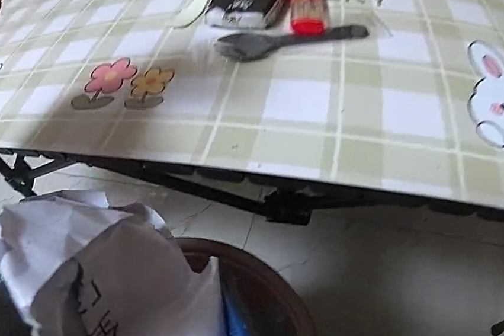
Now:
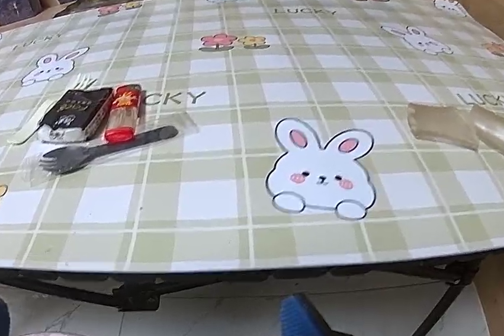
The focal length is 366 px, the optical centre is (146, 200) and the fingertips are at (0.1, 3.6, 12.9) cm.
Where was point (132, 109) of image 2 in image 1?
[316, 1]
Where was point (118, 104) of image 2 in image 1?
out of view
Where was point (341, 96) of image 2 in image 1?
out of view
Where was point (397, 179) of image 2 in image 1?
out of view
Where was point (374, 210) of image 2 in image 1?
out of view
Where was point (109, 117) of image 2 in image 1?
[290, 7]
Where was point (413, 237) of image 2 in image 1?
out of view
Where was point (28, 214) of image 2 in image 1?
[205, 103]
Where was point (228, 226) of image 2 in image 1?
[437, 147]
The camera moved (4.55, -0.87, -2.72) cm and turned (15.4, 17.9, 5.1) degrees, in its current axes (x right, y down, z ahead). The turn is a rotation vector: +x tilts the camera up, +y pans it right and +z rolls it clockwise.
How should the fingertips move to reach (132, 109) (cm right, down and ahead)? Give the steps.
Match in image 1: (316, 1)
Lens distortion: too large to triangulate
Estimated depth ≈ 28.6 cm
Right of the camera ≈ -1.1 cm
Down from the camera ≈ -7.3 cm
From the fingertips = (right, down, depth) - fingertips = (-1.1, -7.3, 28.6) - (0.1, 3.6, 12.9) = (-1.2, -10.9, 15.7) cm
Is that point where the fingertips would close? no
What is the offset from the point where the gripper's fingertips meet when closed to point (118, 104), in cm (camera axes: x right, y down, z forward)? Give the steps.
Match in image 1: out of view, so can't triangulate
Estimated depth ≈ 29.5 cm
Right of the camera ≈ -2.3 cm
Down from the camera ≈ -8.0 cm
From the fingertips = (right, down, depth) - fingertips = (-2.3, -8.0, 29.5) - (0.1, 3.6, 12.9) = (-2.4, -11.6, 16.6) cm
Is that point where the fingertips would close? no
